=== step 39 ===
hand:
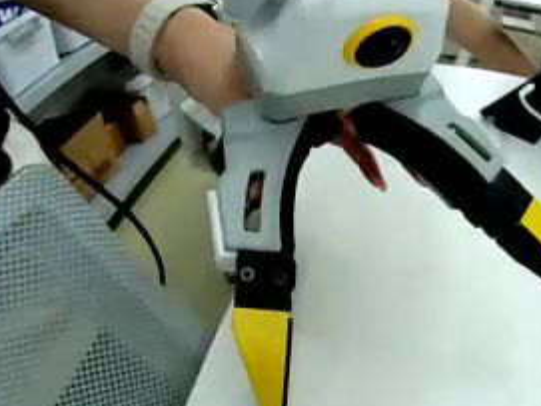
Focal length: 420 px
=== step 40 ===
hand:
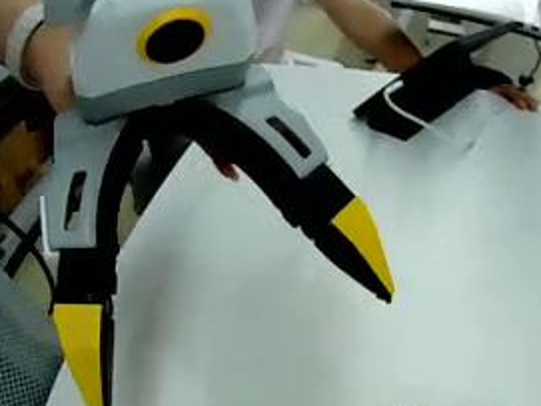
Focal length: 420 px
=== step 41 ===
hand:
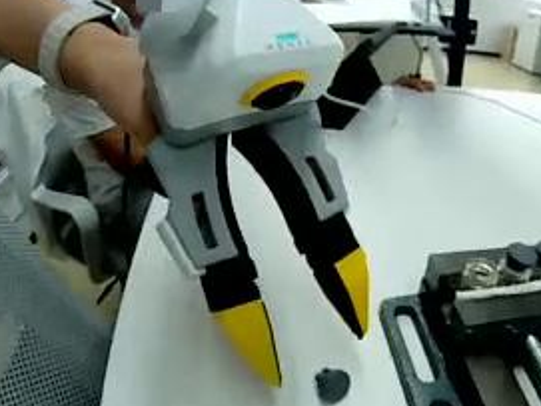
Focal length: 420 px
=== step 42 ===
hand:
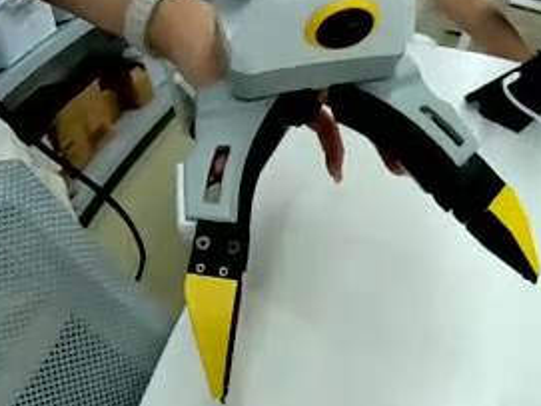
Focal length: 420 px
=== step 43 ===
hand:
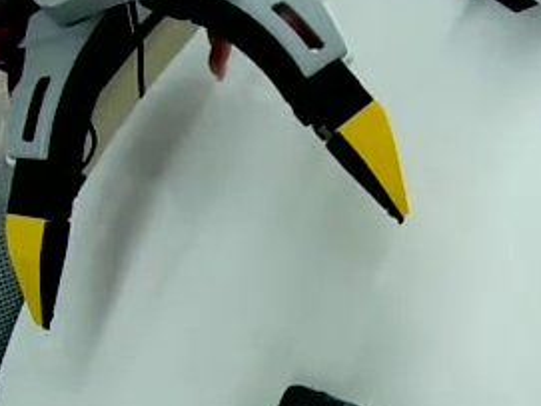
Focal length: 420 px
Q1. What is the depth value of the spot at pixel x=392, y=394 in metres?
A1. 0.17 metres.

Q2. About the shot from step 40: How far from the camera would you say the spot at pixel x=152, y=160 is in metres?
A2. 0.88 metres.

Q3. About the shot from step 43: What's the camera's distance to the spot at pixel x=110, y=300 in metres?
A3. 0.22 metres.

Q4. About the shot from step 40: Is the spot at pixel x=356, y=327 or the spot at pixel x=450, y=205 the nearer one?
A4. The spot at pixel x=356, y=327.

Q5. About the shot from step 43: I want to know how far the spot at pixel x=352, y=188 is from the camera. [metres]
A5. 0.22 metres.

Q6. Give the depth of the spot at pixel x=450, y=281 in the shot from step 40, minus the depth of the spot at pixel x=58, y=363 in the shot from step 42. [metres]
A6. 0.04 metres.

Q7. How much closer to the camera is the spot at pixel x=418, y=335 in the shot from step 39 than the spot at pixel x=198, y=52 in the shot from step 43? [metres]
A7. 0.07 metres.

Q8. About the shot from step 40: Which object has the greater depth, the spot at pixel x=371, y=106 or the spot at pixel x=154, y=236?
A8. The spot at pixel x=371, y=106.

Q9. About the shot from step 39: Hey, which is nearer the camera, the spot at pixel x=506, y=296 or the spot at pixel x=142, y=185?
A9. The spot at pixel x=506, y=296.

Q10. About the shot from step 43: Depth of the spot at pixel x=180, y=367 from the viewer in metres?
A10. 0.20 metres.

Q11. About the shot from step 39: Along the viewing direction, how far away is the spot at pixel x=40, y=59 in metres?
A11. 1.21 metres.

